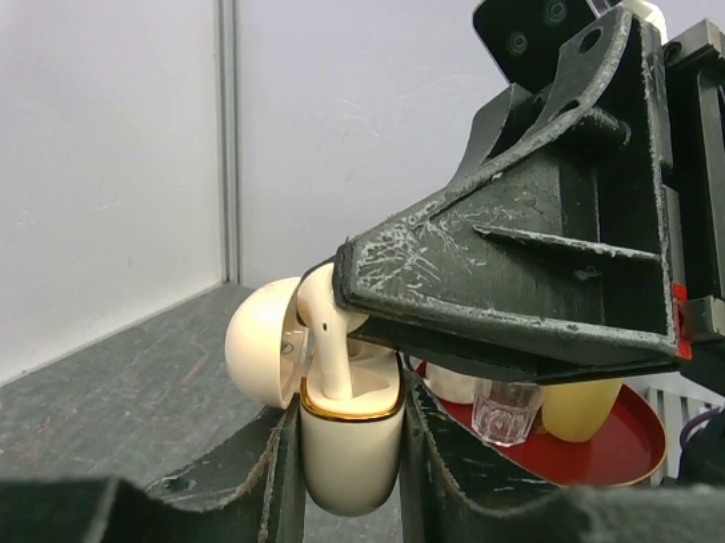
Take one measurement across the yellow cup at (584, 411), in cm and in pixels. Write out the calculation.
Real span: about 7.4 cm
Edge pixels: (541, 416), (610, 409)
Apparent span = sqrt((610 - 541)^2 + (416 - 409)^2) = 69 px
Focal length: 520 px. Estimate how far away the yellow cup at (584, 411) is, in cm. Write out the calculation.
Depth = focal length * real span / apparent span = 520 * 7.4 / 69 = 55.8 cm
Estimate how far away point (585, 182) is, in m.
0.141
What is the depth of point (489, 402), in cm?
58.3
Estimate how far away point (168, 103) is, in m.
0.766
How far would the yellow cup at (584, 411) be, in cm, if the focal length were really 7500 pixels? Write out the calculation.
Depth = focal length * real span / apparent span = 7500 * 7.4 / 69 = 804.3 cm
